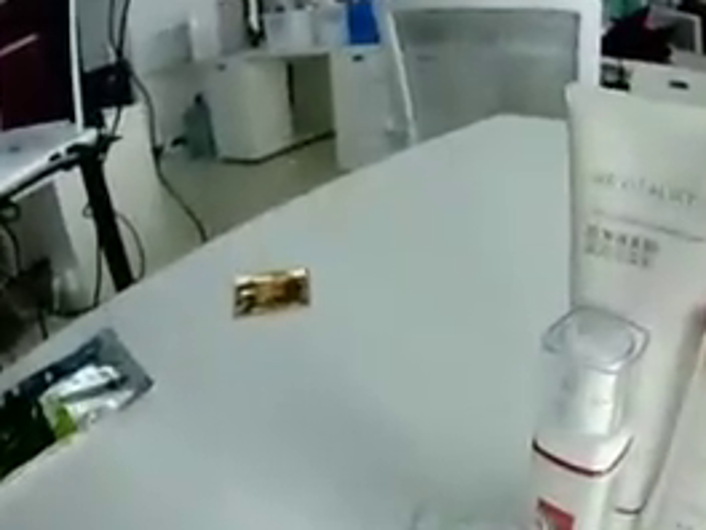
Camera-to-bottles at [648, 365] range? I need it in meters. The bottles at [648, 365] sit about 0.155 meters away.
Please report the distance between the lens and the point at [659, 81]. I need it in meters. I'd say 1.834 meters.
Distance of the point at [54, 319] from the lens? I need it in meters. The point at [54, 319] sits about 1.874 meters away.
Estimate the distance between the camera and the point at [348, 365]. I need it in meters. Its depth is about 0.356 meters.
What is the distance between the camera and the point at [338, 17]? I need it in meters. Looks like 2.872 meters.
What's the depth to the point at [244, 512]? I need it in meters. 0.257 meters or so.
The point at [624, 475] or the point at [164, 105], which one's closer? The nearer one is the point at [624, 475].
